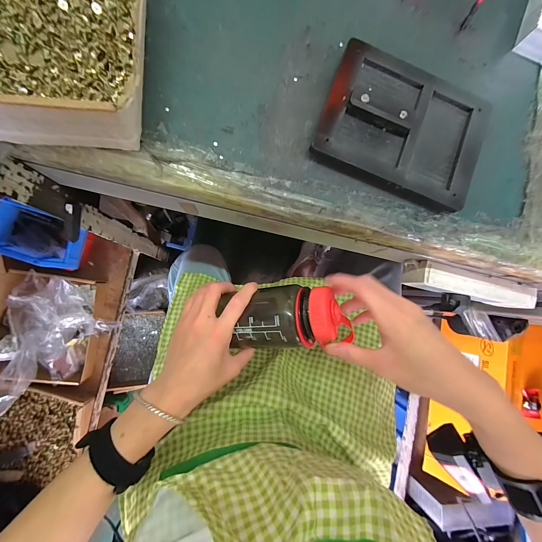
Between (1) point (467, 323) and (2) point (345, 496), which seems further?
(1) point (467, 323)

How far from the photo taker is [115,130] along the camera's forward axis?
21.8 cm

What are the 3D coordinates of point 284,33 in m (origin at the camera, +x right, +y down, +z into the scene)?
(0.013, -0.238, 0.276)

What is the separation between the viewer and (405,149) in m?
0.268

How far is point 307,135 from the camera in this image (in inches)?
10.80

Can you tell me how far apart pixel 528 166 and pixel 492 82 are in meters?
0.100

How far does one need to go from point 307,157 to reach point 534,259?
0.268 metres

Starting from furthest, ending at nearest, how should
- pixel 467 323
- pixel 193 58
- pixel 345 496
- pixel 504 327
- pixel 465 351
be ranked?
1. pixel 465 351
2. pixel 467 323
3. pixel 504 327
4. pixel 193 58
5. pixel 345 496

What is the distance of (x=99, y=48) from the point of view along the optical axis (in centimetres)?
23.3

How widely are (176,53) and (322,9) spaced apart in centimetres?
15.7

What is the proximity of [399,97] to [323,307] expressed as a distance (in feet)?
0.729

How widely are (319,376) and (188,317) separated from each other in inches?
9.44

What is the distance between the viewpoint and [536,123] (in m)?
0.308

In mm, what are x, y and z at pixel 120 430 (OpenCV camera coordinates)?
(-141, 150, 261)

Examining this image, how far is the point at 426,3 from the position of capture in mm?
299

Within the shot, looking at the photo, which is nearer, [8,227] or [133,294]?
[8,227]

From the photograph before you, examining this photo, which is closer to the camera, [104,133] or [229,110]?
[104,133]

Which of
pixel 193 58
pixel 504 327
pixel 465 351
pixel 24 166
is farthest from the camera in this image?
pixel 465 351

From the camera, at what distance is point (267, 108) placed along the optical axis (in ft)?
0.892

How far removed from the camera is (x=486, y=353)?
0.583 meters

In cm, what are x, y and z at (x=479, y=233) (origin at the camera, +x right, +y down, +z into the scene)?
(21.9, -3.9, 29.0)

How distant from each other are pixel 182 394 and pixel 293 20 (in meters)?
0.389

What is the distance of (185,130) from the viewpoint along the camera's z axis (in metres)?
0.261
